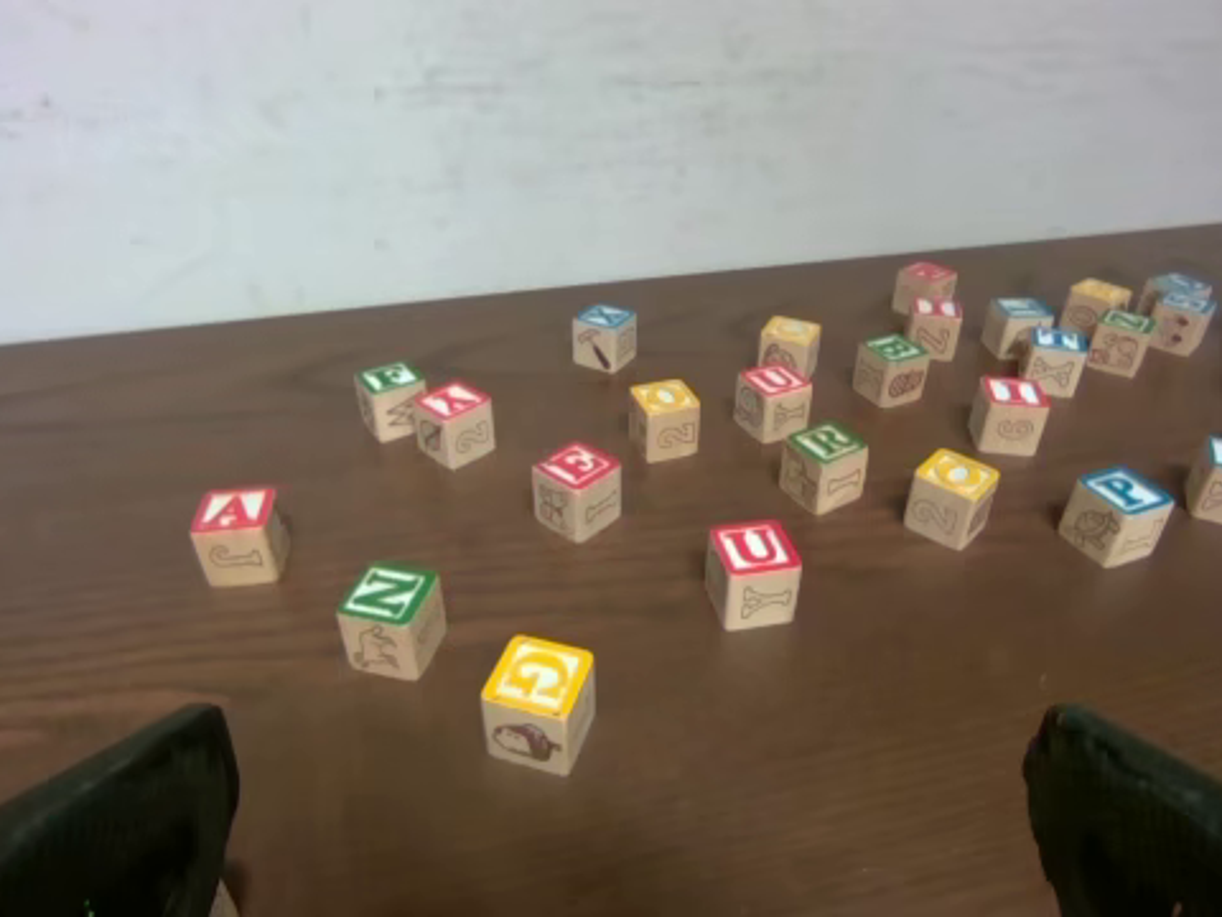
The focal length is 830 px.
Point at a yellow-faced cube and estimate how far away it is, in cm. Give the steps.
Position in the image: (955, 482)
Endpoints: (936, 542), (964, 457)
Apparent size = √((964 − 936)² + (542 − 457)²) = 89 px
Actual size ≈ 4.1 cm
Depth = focal length × actual size ÷ apparent size = 830 × 4.1 ÷ 89 = 38.2 cm
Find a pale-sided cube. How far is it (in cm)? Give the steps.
Position in the image: (543, 683)
Endpoints: (523, 766), (553, 642)
Apparent size = √((553 − 523)² + (766 − 642)²) = 128 px
Actual size ≈ 4.2 cm
Depth = focal length × actual size ÷ apparent size = 830 × 4.2 ÷ 128 = 27.2 cm
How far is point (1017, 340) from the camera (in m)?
0.519
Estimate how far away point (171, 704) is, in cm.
30.1
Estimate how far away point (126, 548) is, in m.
0.373
